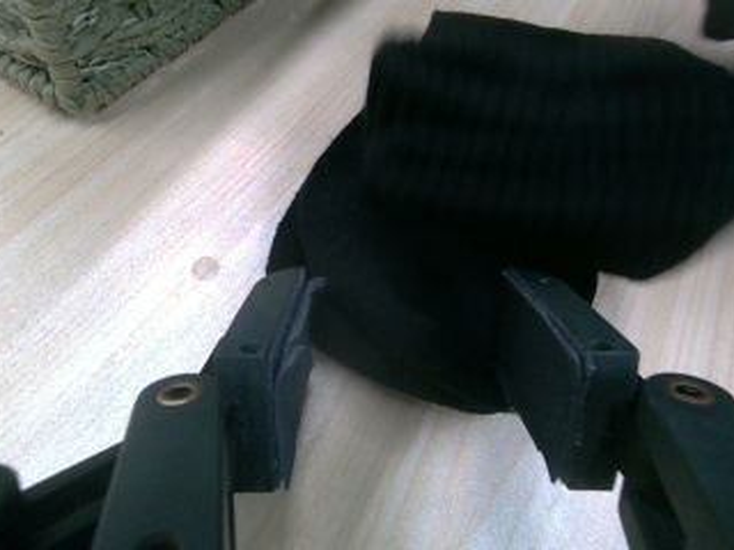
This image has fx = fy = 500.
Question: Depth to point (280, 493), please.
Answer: 10.1 cm.

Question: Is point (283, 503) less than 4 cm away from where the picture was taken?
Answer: No.

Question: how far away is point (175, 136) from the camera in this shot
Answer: 13.3 cm.

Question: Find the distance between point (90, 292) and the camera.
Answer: 10.9 cm.

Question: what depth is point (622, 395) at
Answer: 6.7 cm.

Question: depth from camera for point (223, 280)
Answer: 11.8 cm.

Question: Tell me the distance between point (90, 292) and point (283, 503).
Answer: 6.2 cm.

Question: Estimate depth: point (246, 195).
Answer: 13.0 cm.

